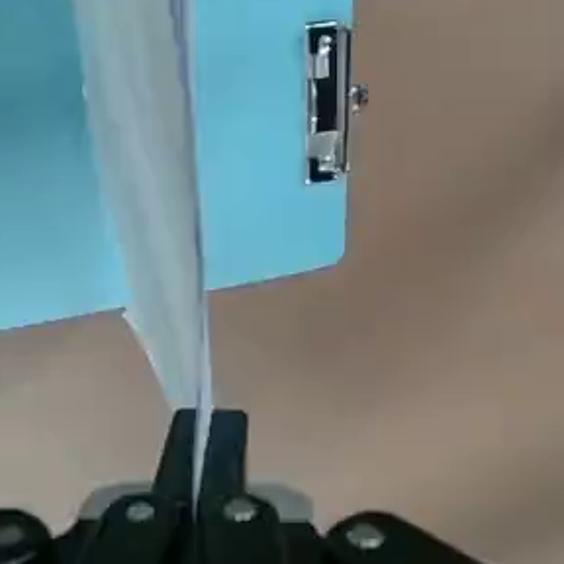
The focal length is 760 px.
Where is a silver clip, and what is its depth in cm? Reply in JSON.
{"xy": [335, 96], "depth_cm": 45.7}
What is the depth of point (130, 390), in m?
0.488
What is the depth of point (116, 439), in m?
0.498
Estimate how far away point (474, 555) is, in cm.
68.2
